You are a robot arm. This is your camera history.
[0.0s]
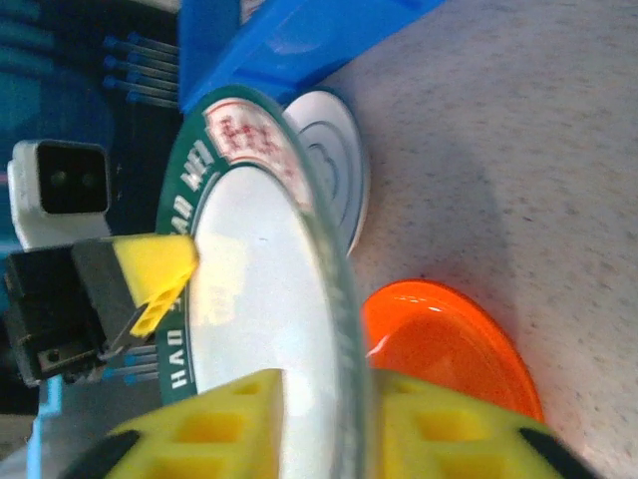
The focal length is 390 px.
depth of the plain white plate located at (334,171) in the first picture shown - 33.3 cm
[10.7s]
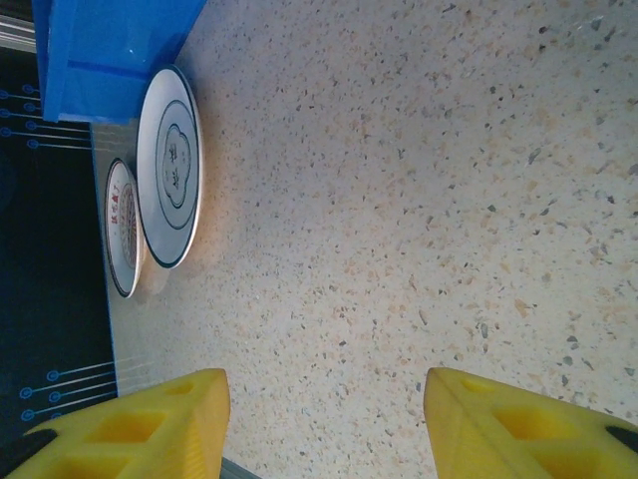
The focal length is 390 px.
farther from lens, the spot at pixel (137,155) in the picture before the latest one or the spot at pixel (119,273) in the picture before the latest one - the spot at pixel (137,155) in the picture before the latest one
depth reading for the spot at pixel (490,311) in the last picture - 13.8 cm
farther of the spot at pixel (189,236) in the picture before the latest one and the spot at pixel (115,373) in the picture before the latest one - the spot at pixel (115,373) in the picture before the latest one
